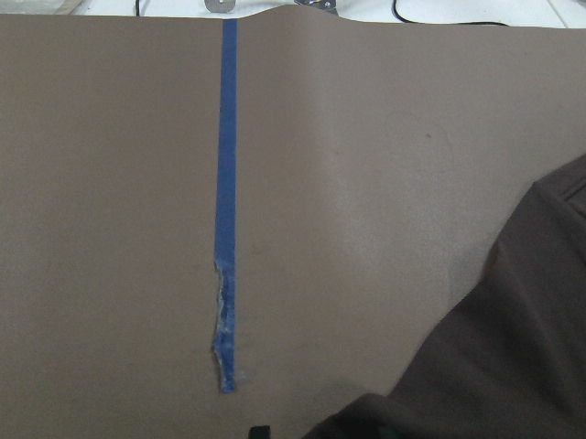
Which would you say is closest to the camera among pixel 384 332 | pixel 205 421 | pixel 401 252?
pixel 205 421

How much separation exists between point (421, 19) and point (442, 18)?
28mm

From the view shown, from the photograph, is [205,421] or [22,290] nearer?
[205,421]

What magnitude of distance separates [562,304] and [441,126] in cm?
12.2

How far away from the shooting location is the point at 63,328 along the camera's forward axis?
183mm

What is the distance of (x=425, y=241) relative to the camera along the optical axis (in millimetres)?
218

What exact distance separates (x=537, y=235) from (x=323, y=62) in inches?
6.73

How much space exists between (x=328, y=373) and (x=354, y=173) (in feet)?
0.364

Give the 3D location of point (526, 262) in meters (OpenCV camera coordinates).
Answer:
(0.118, 0.021, 0.214)

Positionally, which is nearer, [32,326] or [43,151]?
[32,326]

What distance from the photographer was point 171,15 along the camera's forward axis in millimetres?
489

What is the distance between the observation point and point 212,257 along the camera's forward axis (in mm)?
206

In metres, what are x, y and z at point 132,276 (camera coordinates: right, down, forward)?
(-0.075, 0.025, 0.198)

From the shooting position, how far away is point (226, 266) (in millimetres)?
203

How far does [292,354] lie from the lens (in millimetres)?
183

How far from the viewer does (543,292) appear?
0.677 ft

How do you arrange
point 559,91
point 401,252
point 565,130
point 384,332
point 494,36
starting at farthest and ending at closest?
1. point 494,36
2. point 559,91
3. point 565,130
4. point 401,252
5. point 384,332

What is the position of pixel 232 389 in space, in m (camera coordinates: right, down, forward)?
(-0.025, 0.068, 0.173)

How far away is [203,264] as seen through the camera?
0.667 ft

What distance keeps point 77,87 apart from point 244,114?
10.5 centimetres

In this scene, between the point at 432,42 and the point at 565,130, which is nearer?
the point at 565,130

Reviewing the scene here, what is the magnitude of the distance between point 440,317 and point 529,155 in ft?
0.419

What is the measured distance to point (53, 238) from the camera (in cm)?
20.6
